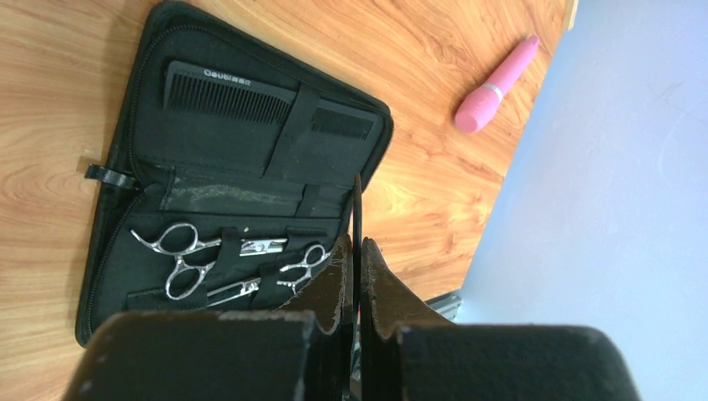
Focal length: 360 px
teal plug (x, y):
no teal plug in this image
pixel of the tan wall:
no tan wall in this image
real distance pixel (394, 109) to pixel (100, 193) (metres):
0.276
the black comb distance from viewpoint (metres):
0.222
